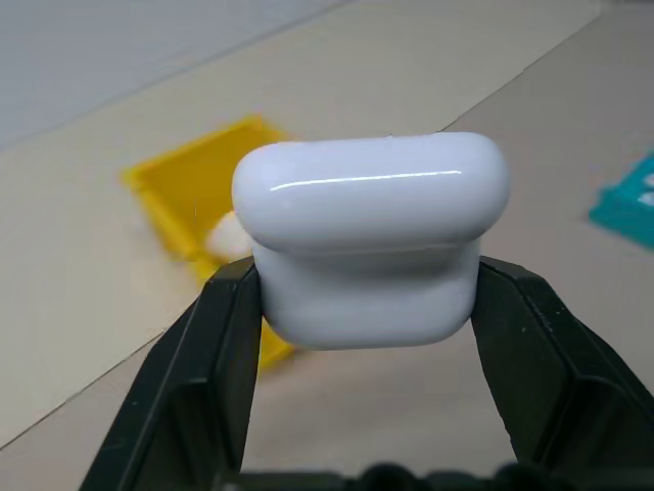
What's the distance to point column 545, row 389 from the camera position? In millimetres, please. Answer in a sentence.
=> The camera is 65 mm from point column 545, row 389.
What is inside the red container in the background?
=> The container is yellow, not red, and there is something whitish in it.
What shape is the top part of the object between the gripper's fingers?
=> It is a wide, rounded pill shape.
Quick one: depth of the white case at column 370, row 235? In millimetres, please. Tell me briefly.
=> About 71 mm from the camera.
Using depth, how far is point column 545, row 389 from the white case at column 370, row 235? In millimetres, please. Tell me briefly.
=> Around 38 mm.
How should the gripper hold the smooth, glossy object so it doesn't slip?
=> Firmly but gently, by both sides.
